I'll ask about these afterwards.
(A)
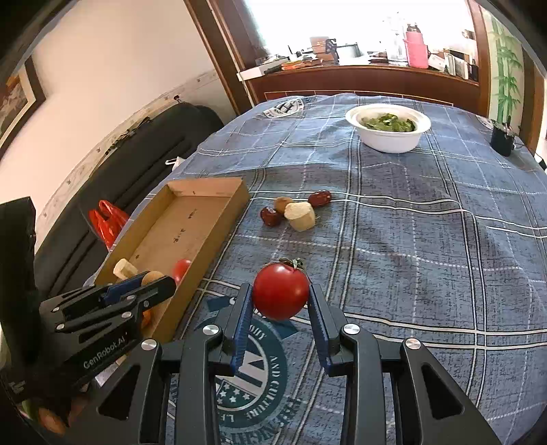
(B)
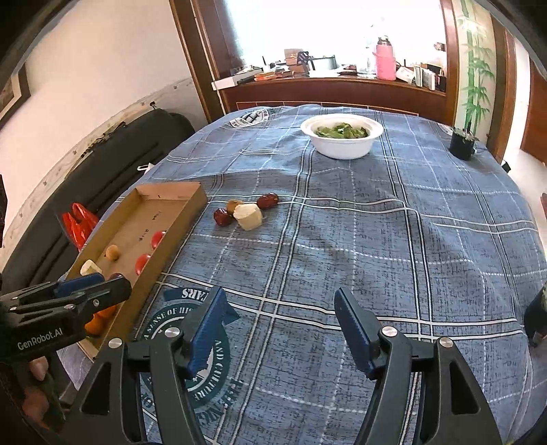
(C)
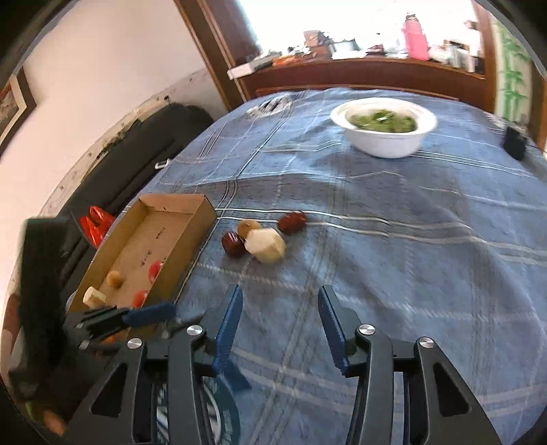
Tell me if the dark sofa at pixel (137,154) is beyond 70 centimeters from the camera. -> yes
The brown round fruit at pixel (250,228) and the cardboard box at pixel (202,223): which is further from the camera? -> the cardboard box
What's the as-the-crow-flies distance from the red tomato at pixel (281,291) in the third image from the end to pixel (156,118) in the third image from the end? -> roughly 142.5 centimeters
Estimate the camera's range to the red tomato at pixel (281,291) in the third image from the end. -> roughly 10.7 centimeters
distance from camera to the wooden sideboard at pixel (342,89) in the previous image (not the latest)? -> roughly 64.7 centimeters
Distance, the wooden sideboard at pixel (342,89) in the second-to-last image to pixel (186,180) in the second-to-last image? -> roughly 67.9 centimeters
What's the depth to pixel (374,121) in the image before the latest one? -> roughly 33.5 centimeters
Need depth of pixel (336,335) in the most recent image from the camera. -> roughly 7.4 centimeters
